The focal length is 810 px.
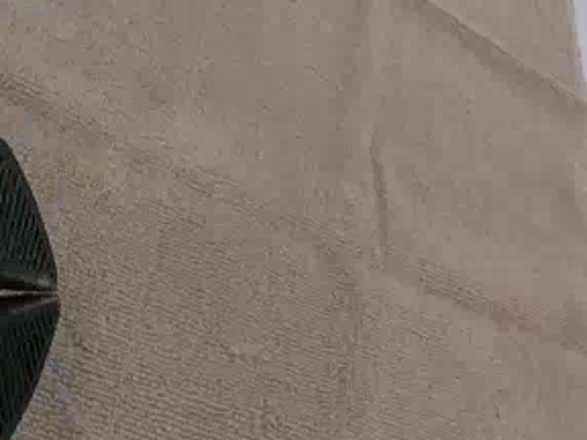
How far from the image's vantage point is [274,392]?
0.273 metres

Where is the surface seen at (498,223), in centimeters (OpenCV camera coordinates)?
(10.2, 0.2, 39.8)

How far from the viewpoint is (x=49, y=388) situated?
0.232m

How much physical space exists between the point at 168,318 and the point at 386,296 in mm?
100

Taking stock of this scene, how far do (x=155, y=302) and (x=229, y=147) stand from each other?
8.0 cm

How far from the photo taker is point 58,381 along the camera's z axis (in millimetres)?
234

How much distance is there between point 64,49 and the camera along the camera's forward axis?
0.303m

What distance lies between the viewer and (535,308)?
14.99 inches

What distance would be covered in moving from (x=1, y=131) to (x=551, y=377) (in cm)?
25.5

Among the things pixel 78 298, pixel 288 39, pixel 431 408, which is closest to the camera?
pixel 78 298

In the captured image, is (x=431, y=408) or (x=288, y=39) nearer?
(x=431, y=408)

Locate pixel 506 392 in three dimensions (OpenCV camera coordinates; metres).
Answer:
(0.093, 0.075, 0.340)

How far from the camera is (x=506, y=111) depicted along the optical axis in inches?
17.93

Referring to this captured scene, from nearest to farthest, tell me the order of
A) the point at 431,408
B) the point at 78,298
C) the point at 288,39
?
the point at 78,298
the point at 431,408
the point at 288,39

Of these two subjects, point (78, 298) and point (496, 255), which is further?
point (496, 255)

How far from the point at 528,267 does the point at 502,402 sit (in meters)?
0.084

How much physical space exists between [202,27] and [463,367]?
7.13 inches

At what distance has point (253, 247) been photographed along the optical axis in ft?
0.983

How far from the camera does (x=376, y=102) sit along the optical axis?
38.9 cm

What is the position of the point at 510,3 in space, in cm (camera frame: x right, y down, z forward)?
(14.1, -14.0, 52.6)

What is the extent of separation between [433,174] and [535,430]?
12.9cm

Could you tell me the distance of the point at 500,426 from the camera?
327 millimetres

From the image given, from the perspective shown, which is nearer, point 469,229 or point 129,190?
point 129,190
